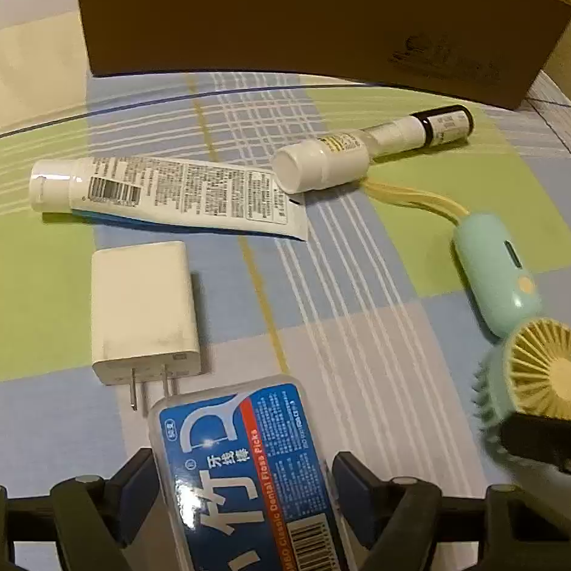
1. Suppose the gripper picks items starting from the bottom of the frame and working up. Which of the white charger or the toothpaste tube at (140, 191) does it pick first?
the white charger
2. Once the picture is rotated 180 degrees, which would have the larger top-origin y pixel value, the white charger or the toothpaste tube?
the toothpaste tube
